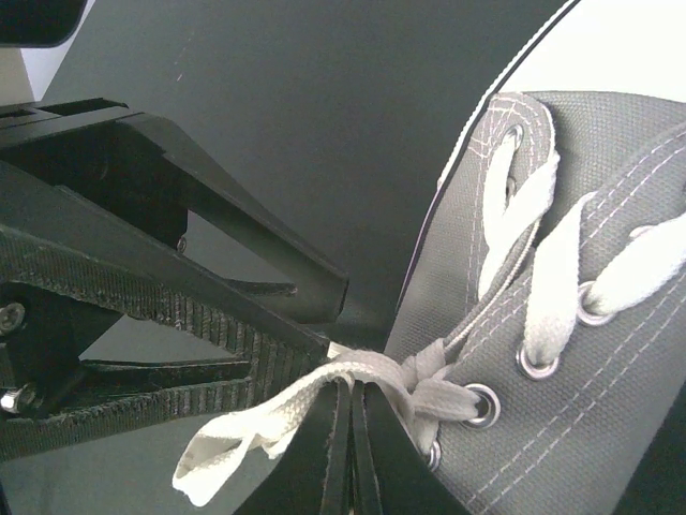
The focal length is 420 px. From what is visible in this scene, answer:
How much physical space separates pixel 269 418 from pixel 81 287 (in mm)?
48

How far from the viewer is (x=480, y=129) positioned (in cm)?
13.6

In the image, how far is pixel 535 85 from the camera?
0.122 metres

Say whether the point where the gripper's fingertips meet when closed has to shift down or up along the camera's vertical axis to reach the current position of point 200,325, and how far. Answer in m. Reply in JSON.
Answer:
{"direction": "up", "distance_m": 0.020}

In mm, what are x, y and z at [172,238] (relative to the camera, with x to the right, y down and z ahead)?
(-52, -6, 130)

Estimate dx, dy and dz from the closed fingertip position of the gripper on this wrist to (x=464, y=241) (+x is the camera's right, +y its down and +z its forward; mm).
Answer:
(35, -38, 31)

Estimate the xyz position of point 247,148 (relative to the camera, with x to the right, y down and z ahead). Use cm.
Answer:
(-5.4, -6.5, 24.8)

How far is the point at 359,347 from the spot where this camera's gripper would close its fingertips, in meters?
0.074

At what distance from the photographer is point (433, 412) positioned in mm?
86

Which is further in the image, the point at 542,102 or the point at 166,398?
the point at 542,102

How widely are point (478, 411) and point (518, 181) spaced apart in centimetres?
5.7

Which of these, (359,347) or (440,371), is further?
(359,347)

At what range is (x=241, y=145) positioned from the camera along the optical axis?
0.825 ft

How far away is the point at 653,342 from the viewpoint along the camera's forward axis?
84 millimetres

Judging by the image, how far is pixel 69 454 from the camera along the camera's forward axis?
0.824ft

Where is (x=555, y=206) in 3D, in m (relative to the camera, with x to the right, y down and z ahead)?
(0.051, -0.012, 0.099)

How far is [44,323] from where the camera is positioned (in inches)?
3.56

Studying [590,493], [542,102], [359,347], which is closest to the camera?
[590,493]

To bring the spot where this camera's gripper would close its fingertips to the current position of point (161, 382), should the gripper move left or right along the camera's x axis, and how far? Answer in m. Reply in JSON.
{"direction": "left", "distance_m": 0.043}

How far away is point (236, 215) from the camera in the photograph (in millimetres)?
114

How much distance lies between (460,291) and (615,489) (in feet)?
0.185

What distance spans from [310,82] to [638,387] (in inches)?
8.31

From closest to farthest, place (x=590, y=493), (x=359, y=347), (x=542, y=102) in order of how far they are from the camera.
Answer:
(x=590, y=493), (x=542, y=102), (x=359, y=347)

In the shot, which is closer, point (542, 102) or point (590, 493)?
point (590, 493)

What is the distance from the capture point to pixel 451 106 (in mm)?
180

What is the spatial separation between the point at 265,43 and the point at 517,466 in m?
0.274

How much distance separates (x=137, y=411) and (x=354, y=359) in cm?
5.0
